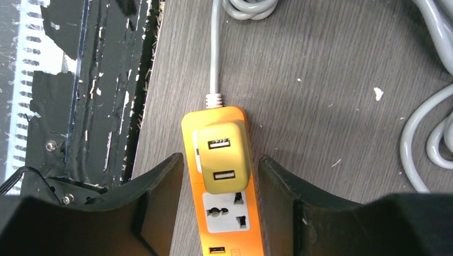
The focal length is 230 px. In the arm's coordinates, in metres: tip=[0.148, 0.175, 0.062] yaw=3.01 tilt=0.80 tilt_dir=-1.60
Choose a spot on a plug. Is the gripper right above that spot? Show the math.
Plug: pixel (221, 157)
Where the gripper would land: (218, 158)
Offset right in the picture ≈ 0.004 m
Offset up in the picture ≈ 0.006 m
Picture right, in the arm's axes = (cos(yaw), sin(yaw)) = (cos(3.01), sin(3.01)) = (-0.991, 0.131)
Picture up, in the arm's axes = (-sin(yaw), cos(yaw)) = (-0.131, -0.991)
Move = offset right * picture right + offset up * picture up = 0.004 * (-0.991, 0.131) + 0.006 * (-0.131, -0.991) = (-0.005, -0.005) m
Target = tip + move = (0.148, 0.175) + (-0.005, -0.005) = (0.143, 0.170) m
Length of the move = sqrt((-0.005)^2 + (-0.005)^2) = 0.007 m
Lined up (within 0.02 m)? 0.007 < 0.02, so yes
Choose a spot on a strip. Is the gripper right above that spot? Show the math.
Strip: pixel (227, 213)
Where the gripper would land: (218, 158)
Offset right in the picture ≈ 0.003 m
Offset up in the picture ≈ -0.049 m
Picture right, in the arm's axes = (cos(yaw), sin(yaw)) = (cos(3.01), sin(3.01)) = (-0.991, 0.131)
Picture up, in the arm's axes = (-sin(yaw), cos(yaw)) = (-0.131, -0.991)
Move = offset right * picture right + offset up * picture up = 0.003 * (-0.991, 0.131) + (-0.049) * (-0.131, -0.991) = (0.003, 0.049) m
Target = tip + move = (0.148, 0.175) + (0.003, 0.049) = (0.151, 0.224) m
Length of the move = sqrt(0.003^2 + 0.049^2) = 0.049 m
Lined up (within 0.02 m)? 0.049 >= 0.02, so no
